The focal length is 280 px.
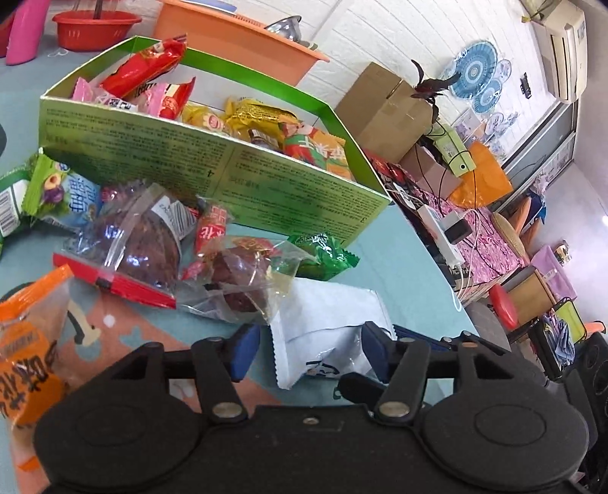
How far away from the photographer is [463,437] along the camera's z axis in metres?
0.046

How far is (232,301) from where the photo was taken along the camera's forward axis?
0.470ft

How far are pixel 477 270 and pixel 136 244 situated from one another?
0.869 metres

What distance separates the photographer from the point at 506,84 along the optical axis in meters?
0.901

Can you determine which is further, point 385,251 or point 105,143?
point 385,251

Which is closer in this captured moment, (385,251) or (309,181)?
(309,181)

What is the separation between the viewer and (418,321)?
25.8 centimetres

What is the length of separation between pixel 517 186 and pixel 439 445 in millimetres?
2901

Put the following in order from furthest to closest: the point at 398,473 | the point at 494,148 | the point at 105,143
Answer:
the point at 494,148 > the point at 105,143 > the point at 398,473

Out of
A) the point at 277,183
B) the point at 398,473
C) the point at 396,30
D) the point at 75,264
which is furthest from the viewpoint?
the point at 396,30

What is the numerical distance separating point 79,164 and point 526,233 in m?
3.311

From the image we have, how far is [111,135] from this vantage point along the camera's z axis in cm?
11.9

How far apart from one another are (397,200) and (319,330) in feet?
1.896

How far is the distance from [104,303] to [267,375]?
9.8 centimetres

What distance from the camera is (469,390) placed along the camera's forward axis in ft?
0.198

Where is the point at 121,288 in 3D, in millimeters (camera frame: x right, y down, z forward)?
(-82, 12, 101)

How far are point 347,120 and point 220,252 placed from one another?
0.736 meters

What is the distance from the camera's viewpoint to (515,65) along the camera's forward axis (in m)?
0.798

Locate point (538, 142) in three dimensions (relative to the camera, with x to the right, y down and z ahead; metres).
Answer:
(1.751, -0.904, 1.496)

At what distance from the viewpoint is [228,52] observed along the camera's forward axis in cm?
31.0

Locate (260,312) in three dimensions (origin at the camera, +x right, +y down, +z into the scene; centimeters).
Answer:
(-2.6, 2.7, 14.2)

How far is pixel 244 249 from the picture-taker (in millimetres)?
151

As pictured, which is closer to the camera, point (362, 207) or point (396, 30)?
point (362, 207)
